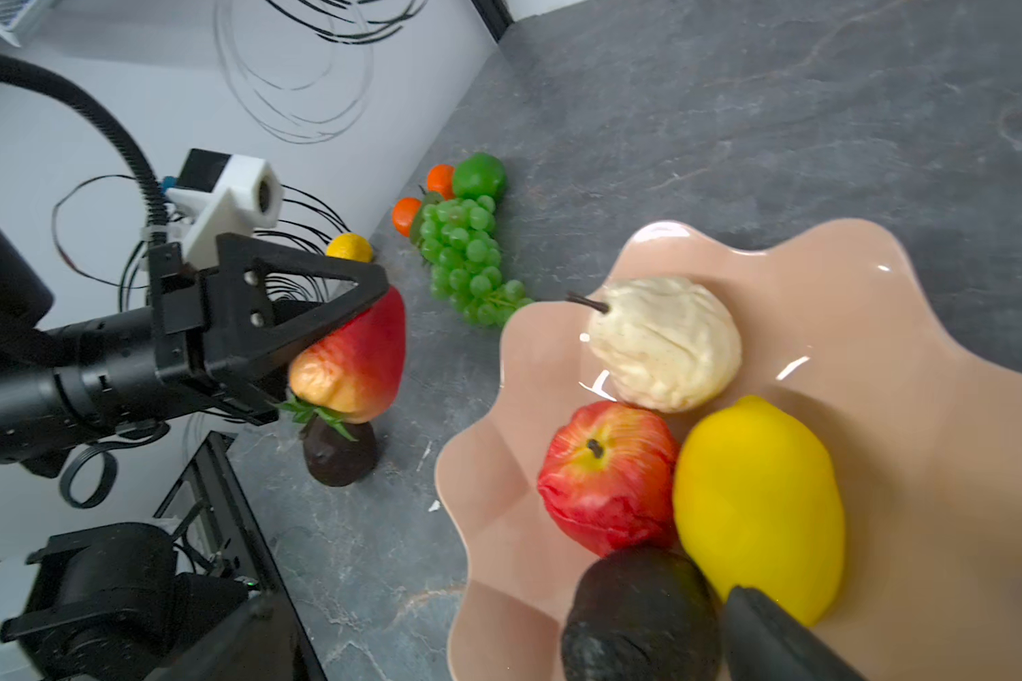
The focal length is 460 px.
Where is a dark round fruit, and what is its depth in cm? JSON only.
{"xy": [340, 460], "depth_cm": 37.6}
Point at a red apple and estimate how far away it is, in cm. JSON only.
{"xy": [609, 466], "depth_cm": 20.3}
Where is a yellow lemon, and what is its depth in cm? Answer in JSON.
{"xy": [758, 503], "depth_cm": 16.7}
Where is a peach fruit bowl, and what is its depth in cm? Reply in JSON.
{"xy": [976, 460], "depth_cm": 15.5}
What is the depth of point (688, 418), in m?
0.227
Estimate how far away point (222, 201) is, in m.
0.258
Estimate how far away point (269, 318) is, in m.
0.228
